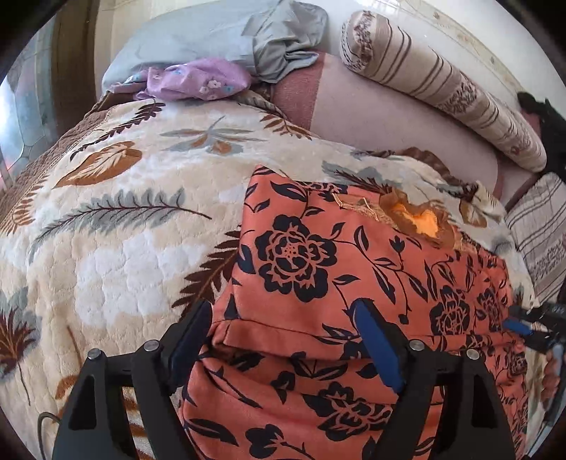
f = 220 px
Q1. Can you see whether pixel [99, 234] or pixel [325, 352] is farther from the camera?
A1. Pixel [99, 234]

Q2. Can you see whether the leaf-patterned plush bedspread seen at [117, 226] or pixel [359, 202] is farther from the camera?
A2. Pixel [359, 202]

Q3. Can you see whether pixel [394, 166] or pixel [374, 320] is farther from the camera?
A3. Pixel [394, 166]

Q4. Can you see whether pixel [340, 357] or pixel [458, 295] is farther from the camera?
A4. Pixel [458, 295]

